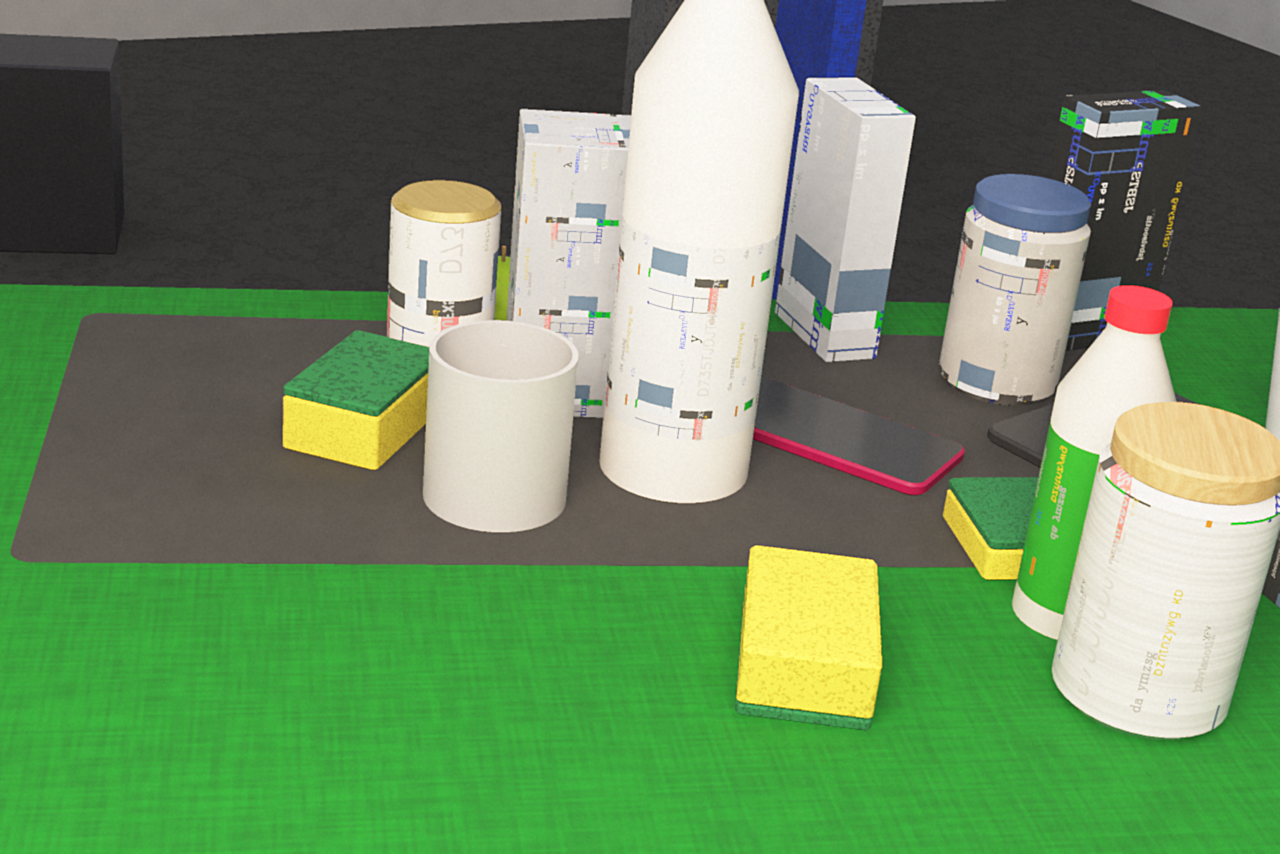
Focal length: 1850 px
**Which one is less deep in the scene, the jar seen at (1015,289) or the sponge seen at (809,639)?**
sponge

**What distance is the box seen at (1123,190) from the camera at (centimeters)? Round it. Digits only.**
126

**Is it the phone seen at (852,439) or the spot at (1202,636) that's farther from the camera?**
phone seen at (852,439)

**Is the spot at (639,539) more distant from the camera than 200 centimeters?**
No.

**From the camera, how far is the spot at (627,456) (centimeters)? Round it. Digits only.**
106

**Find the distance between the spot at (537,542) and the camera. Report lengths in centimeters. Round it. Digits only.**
100

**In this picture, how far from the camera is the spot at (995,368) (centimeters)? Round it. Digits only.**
120

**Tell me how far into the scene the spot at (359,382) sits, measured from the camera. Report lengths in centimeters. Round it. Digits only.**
106

